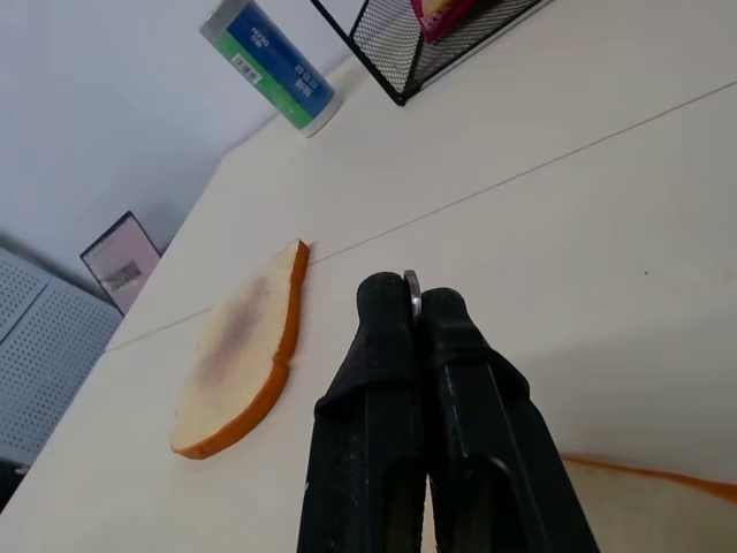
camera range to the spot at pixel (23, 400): 1.18 meters
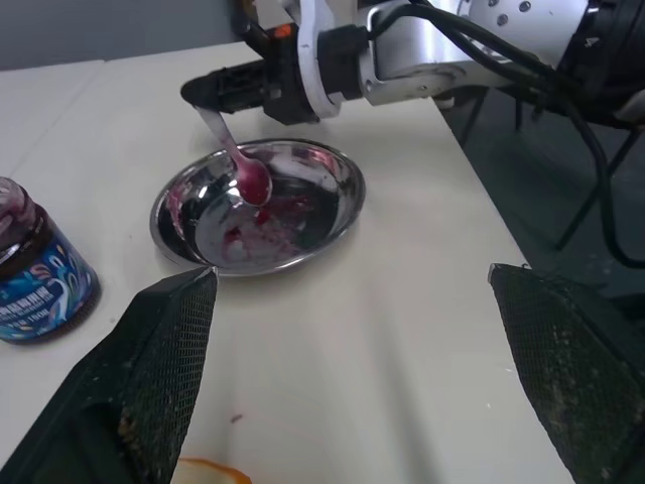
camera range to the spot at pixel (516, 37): 0.21 meters
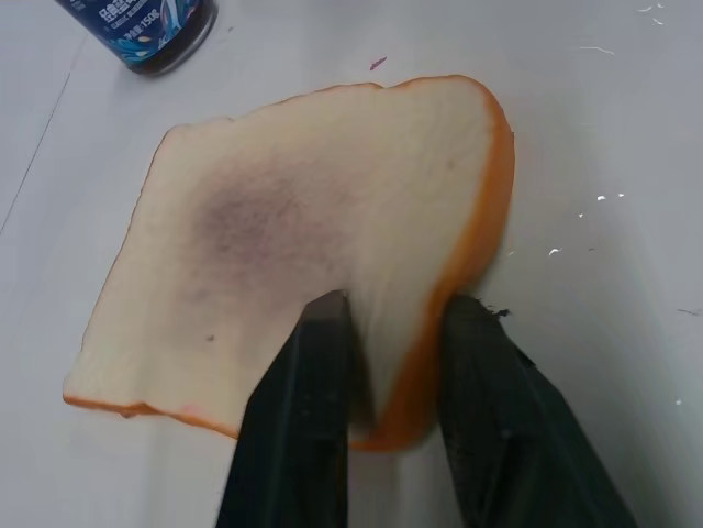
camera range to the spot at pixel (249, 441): 0.06 meters
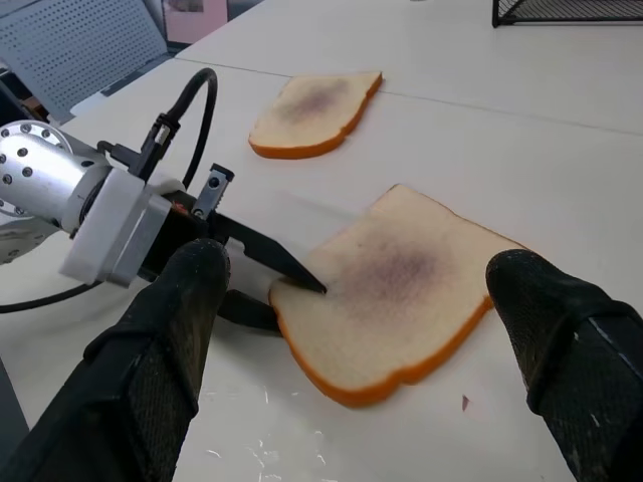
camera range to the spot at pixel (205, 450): 0.20 meters
